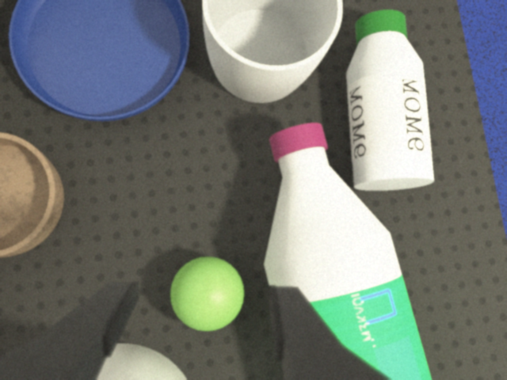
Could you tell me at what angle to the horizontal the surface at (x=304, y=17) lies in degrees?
83°

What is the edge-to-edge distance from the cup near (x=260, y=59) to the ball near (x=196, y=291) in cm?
9.7cm

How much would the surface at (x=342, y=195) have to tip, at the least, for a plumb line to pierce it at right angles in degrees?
39°

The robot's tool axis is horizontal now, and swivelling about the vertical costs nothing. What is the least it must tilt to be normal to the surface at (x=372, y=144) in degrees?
44°

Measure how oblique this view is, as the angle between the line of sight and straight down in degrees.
11°

